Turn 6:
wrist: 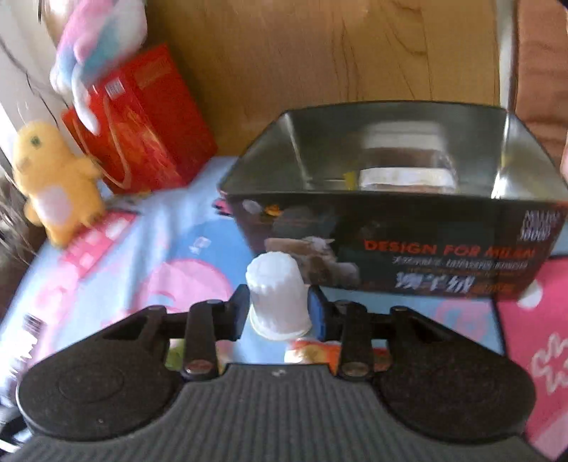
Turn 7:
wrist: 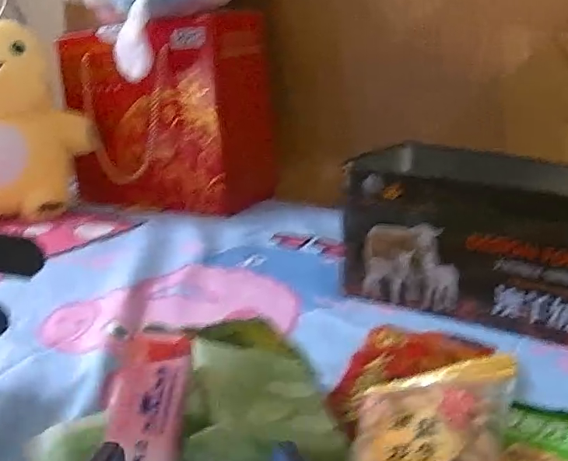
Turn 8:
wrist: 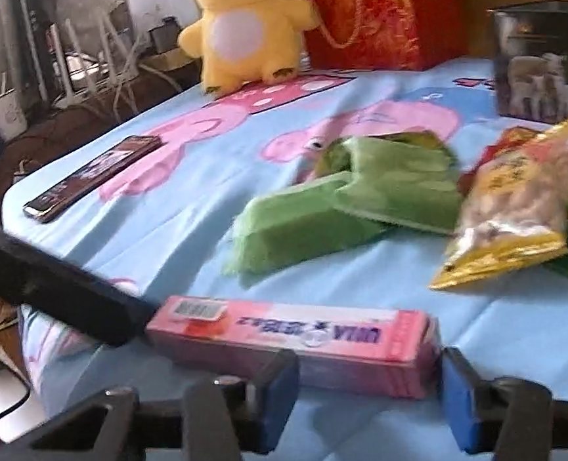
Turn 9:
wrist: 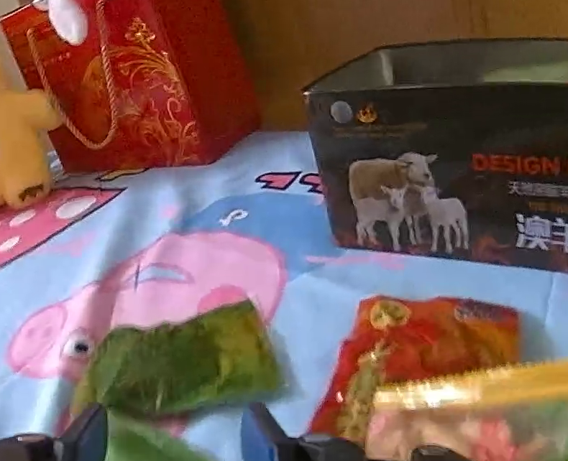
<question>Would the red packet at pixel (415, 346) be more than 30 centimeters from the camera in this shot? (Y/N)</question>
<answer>N.</answer>
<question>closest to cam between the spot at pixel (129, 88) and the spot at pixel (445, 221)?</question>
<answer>spot at pixel (445, 221)</answer>
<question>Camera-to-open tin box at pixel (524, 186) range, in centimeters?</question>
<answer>20.8</answer>
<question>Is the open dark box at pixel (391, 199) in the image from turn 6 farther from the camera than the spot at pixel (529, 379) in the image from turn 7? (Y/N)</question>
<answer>N.</answer>
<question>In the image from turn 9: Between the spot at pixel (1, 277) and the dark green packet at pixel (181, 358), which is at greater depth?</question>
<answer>spot at pixel (1, 277)</answer>
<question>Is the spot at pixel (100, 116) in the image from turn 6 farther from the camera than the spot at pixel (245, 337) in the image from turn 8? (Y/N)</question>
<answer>Y.</answer>
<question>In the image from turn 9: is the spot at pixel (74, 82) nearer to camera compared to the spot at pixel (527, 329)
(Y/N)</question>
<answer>N.</answer>
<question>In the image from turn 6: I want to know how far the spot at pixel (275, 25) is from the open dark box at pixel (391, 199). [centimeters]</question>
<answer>25.4</answer>
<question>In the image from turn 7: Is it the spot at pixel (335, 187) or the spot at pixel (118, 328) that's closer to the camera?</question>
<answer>spot at pixel (118, 328)</answer>
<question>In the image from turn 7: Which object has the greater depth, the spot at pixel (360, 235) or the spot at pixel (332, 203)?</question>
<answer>spot at pixel (332, 203)</answer>
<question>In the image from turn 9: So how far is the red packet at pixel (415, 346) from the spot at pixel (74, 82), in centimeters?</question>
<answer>41.2</answer>
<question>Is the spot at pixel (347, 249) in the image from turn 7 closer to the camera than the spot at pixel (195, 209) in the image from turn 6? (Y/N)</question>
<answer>N.</answer>
